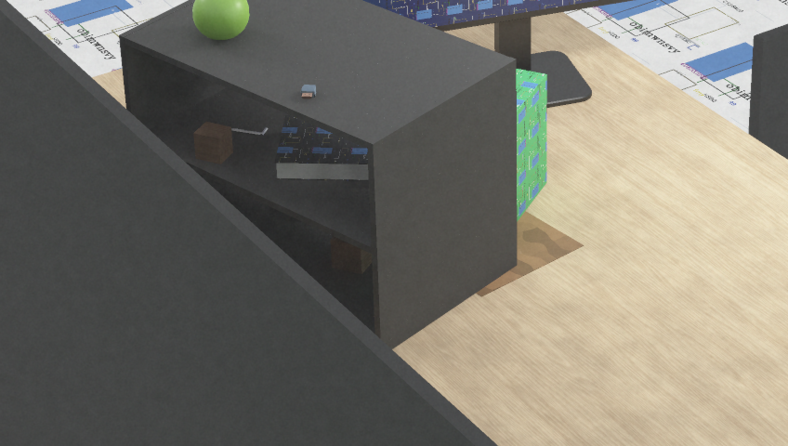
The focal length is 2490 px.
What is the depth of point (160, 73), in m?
3.672
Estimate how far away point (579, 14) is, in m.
6.178
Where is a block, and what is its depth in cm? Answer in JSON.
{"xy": [213, 142], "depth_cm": 358.9}
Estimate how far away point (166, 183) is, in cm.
312.4
